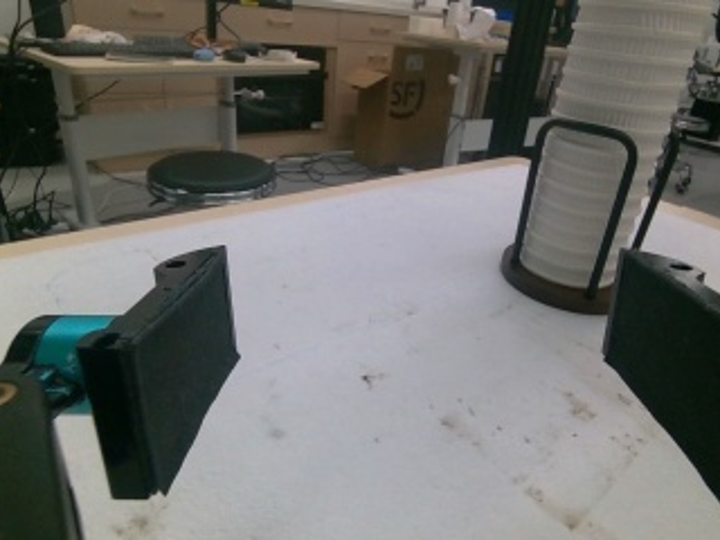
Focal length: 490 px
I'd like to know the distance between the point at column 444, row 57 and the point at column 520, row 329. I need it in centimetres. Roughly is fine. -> 246 centimetres
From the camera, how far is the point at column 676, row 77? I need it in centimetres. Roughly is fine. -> 29 centimetres
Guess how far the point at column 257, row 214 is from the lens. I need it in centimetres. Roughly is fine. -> 47 centimetres
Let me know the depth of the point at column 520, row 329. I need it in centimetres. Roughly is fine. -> 32 centimetres
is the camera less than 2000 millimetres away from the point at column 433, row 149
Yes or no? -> no
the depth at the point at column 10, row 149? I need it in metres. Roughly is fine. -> 2.27 metres
